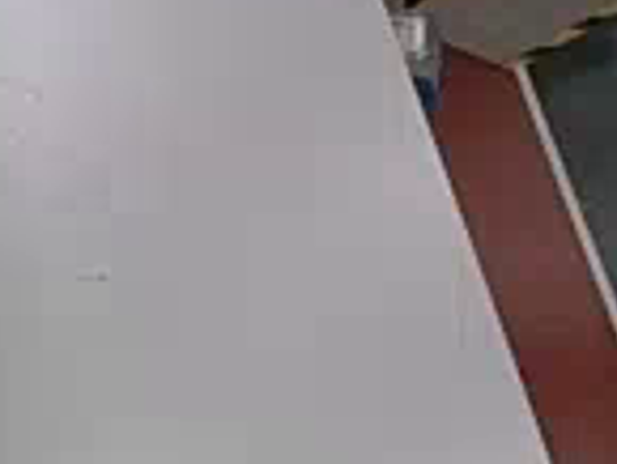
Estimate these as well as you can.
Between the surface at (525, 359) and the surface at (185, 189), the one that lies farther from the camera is the surface at (525, 359).
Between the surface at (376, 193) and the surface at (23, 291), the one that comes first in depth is the surface at (23, 291).
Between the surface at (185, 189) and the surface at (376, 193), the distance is 138mm.
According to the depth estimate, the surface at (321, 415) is 370mm from the camera.
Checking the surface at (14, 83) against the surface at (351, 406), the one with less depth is the surface at (14, 83).
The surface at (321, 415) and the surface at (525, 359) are 2044mm apart.
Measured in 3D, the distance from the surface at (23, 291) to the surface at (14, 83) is 77mm.
